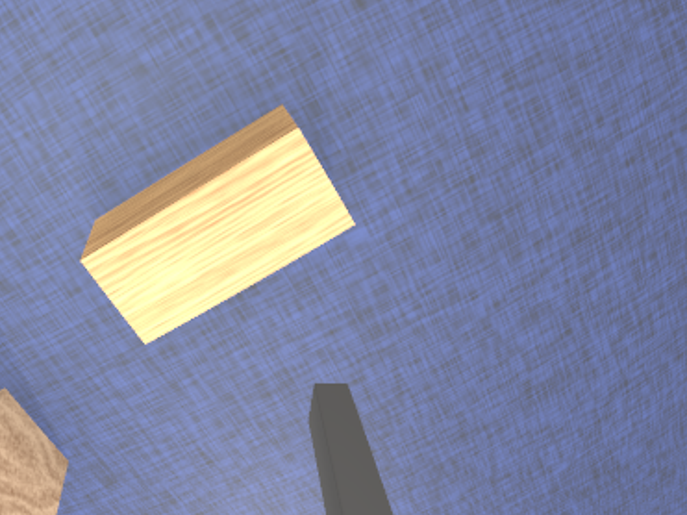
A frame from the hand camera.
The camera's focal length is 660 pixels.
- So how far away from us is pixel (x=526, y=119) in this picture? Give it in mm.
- About 269mm from the camera.
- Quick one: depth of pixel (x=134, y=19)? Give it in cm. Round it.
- Pixel (x=134, y=19) sits about 22cm away.
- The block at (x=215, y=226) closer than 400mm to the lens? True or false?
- true
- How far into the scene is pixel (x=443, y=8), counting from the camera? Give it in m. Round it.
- Approximately 0.24m.
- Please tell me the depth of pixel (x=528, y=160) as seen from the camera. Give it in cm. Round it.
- About 28cm.
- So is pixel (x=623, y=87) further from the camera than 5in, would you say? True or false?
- true
